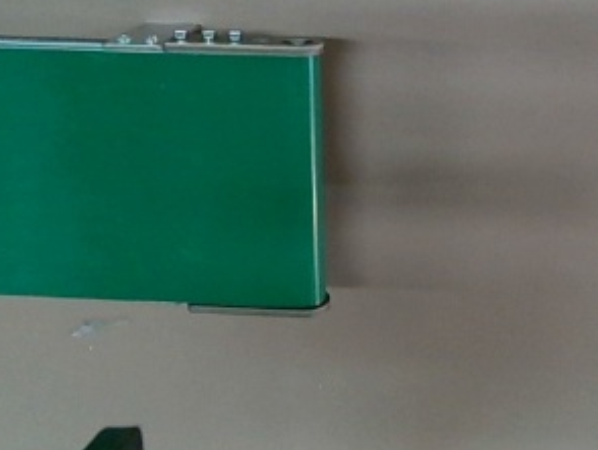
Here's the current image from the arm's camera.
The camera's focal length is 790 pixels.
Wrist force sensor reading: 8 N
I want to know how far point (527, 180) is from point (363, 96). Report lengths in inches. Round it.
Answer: About 5 inches.
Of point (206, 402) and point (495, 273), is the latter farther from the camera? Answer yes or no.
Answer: No.
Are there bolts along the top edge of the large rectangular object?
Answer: Yes, several bolts are visible along its top edge.
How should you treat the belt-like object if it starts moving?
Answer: Keep your fingers clear of its edges.
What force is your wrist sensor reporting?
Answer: My wrist sensor is reporting 8 N.
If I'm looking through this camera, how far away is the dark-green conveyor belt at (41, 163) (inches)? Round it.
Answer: 18 inches.
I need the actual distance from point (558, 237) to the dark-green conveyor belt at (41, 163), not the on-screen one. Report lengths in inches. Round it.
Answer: About 12 inches.
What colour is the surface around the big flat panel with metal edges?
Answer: It is a greyish-brown colour.
